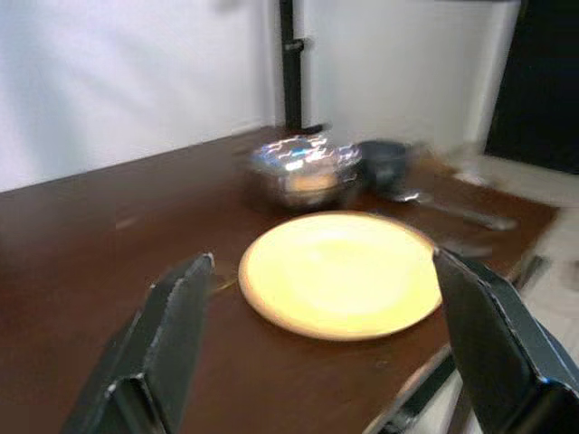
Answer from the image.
> Find the distance between the spot at pixel (x=281, y=243) and the camera.
1. 0.900 meters
2. 0.198 meters
3. 0.422 meters
3.
> Quick check: how far is the spot at pixel (x=469, y=333) from the spot at pixel (x=361, y=382)?
1. 0.149 meters
2. 0.210 meters
2.
> depth from camera for the spot at pixel (x=469, y=333)
1. 0.052 meters
2. 0.031 meters
3. 0.019 meters
4. 0.086 meters
4.
> Quick one: depth of the spot at pixel (x=312, y=297)?
1. 0.075 meters
2. 0.124 meters
3. 0.208 meters
4. 0.347 meters
4.
> Which has the larger distance to the camera, the spot at pixel (x=361, y=382) or the spot at pixel (x=391, y=309)?
1. the spot at pixel (x=361, y=382)
2. the spot at pixel (x=391, y=309)
2.
> Tell me the distance between the camera and the spot at pixel (x=463, y=262).
1. 0.151 meters
2. 0.061 meters
3. 0.096 meters
4. 0.038 meters
3.
> I want to know how far the spot at pixel (x=518, y=229) is from the camera.
1. 0.743 meters
2. 0.440 meters
2.
